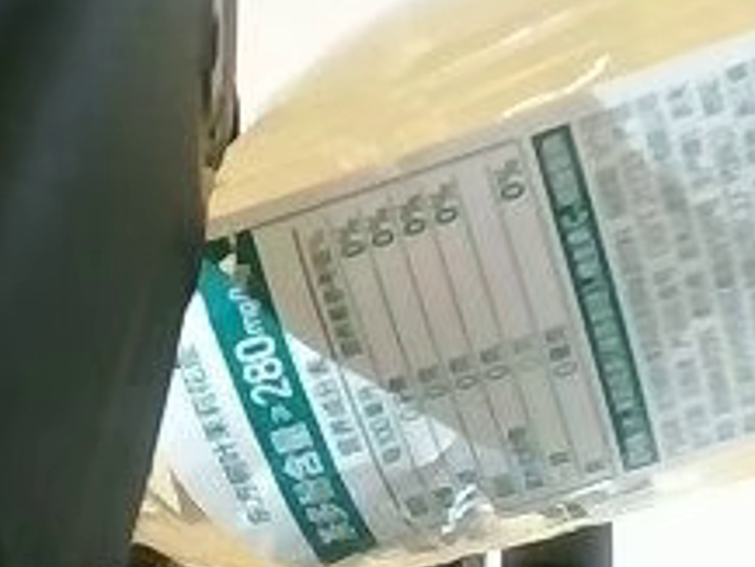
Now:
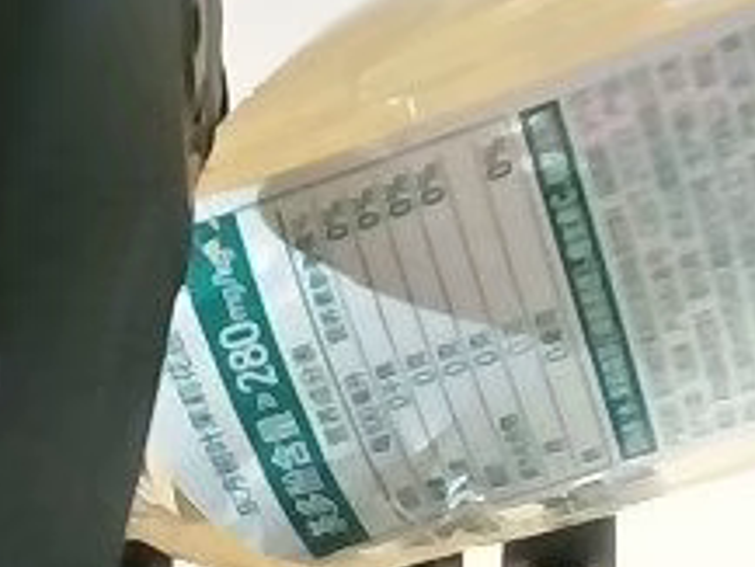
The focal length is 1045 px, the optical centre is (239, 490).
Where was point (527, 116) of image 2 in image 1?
moved
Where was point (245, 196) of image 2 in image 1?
moved
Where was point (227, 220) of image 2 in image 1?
moved
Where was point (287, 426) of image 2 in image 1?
moved
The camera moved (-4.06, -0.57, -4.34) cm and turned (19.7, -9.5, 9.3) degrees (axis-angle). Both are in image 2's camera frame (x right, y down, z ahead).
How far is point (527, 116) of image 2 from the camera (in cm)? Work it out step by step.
Match in image 1: it moved, so can't triangulate
Estimated depth: about 8.6 cm
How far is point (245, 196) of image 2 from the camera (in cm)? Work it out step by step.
Match in image 1: it moved, so can't triangulate
Estimated depth: about 9.0 cm
